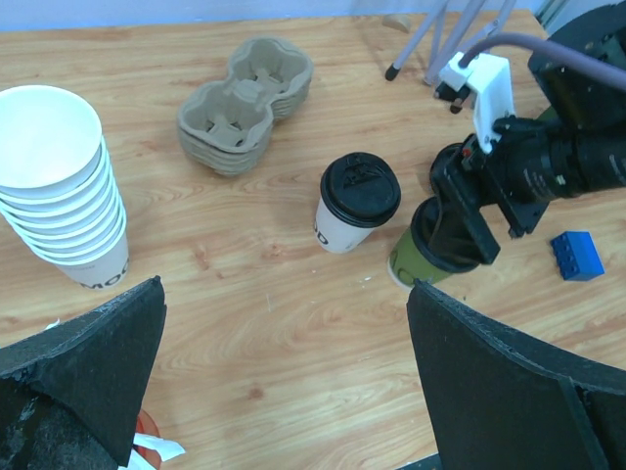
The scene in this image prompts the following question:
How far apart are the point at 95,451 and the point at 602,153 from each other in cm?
33.6

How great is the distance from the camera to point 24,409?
0.066 metres

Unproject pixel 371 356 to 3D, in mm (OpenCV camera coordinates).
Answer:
(67, 143, 500)

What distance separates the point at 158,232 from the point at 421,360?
0.438 meters

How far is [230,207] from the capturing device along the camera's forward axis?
0.548 metres

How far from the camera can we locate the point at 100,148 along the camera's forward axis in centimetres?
29.2

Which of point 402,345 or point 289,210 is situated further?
point 289,210

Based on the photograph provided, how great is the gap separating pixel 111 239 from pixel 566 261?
23.23 inches

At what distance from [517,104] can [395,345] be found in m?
0.518

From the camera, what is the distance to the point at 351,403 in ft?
1.544

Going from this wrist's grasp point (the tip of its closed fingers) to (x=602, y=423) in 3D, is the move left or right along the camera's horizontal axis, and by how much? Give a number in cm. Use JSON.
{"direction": "right", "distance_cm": 5.0}

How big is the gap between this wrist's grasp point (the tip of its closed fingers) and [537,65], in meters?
0.233

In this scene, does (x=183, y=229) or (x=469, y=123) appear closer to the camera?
(x=183, y=229)

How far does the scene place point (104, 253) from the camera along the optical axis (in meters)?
0.374

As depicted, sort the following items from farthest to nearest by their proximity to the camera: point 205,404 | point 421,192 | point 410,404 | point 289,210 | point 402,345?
point 421,192 > point 289,210 > point 402,345 > point 410,404 > point 205,404

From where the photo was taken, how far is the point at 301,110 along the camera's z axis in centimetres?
65.2

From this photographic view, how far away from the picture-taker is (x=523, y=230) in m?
0.368

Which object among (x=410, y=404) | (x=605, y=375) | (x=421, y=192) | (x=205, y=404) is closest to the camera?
(x=605, y=375)

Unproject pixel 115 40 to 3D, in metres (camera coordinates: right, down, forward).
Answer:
(-0.305, -0.300, 0.635)

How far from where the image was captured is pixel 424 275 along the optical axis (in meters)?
0.488

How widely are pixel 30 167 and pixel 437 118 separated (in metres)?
0.600

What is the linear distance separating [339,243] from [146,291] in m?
0.398

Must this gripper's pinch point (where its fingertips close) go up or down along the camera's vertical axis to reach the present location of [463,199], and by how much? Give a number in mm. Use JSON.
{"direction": "up", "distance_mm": 49}

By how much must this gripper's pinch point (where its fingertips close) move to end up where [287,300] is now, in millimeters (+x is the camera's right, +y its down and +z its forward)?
(-22, 59, 360)

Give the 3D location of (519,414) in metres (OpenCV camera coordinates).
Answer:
(0.039, 0.034, 0.081)

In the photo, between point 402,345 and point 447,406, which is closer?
point 447,406

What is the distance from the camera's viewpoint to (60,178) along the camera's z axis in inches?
10.64
